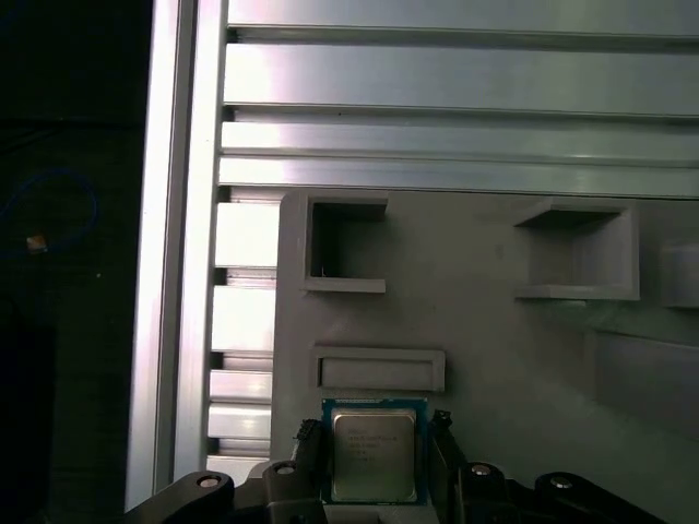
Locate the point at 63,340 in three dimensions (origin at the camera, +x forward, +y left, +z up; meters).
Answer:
(1.062, 0.704, -0.179)

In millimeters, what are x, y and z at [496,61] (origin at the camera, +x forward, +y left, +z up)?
(210, -73, 101)

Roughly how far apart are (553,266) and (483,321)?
1.60 inches

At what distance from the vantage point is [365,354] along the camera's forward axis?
0.613 feet

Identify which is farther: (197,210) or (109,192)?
(109,192)

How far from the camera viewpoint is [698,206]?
0.654 feet

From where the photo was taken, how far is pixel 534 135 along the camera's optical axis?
209 millimetres

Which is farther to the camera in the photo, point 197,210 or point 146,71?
point 146,71

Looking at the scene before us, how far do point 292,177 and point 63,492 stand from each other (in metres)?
1.214

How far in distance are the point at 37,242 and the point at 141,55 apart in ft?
1.796

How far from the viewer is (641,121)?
20.8 cm

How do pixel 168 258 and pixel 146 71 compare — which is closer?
pixel 168 258

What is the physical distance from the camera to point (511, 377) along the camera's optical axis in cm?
19.5

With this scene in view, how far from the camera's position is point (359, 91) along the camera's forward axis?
21.1cm

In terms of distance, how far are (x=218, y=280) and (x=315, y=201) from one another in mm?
74

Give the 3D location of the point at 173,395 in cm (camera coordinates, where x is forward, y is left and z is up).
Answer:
(20.7, 8.4, -6.2)

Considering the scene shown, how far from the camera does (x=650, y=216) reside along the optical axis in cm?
19.9

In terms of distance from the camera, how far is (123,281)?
106.9 centimetres

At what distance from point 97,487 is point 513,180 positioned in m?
1.222

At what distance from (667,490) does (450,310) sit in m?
0.126

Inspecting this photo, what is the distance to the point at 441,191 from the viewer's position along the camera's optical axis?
8.20 inches
